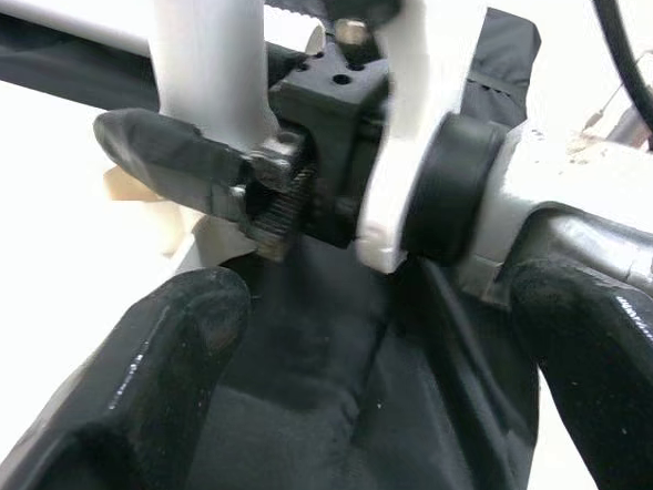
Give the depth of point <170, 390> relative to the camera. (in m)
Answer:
0.065 metres
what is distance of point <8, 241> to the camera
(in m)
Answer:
0.164 metres
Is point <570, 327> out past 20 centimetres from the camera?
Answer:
no
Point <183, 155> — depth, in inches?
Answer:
5.0 inches
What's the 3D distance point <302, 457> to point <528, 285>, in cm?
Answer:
9.7 centimetres
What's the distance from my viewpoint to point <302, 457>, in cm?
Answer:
14.8 centimetres
